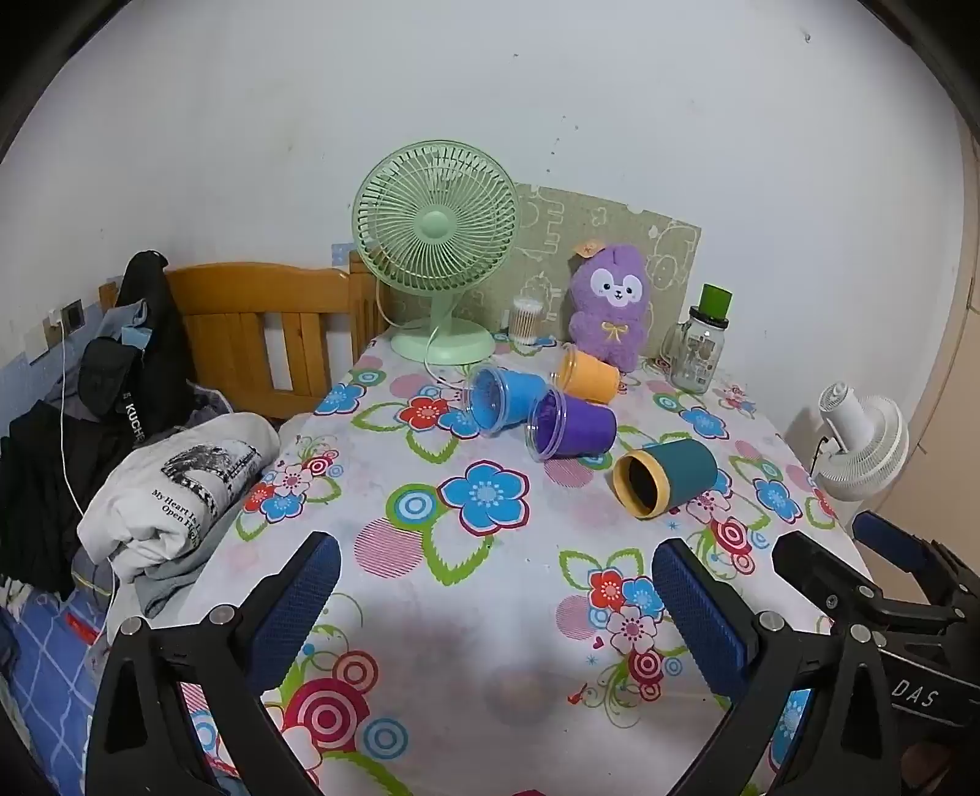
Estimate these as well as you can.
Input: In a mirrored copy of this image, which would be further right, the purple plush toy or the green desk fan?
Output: The green desk fan
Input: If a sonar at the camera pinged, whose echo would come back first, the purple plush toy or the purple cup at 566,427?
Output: The purple cup
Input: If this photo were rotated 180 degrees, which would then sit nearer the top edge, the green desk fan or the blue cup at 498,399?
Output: The blue cup
